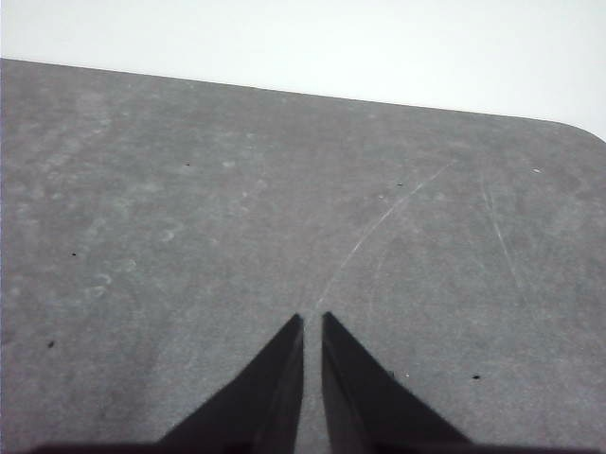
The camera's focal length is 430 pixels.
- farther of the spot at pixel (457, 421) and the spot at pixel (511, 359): spot at pixel (511, 359)
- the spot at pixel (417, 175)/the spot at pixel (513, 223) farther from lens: spot at pixel (417, 175)
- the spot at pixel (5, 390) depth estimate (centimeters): 21.6
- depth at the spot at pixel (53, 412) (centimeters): 21.0
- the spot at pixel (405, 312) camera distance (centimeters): 30.1
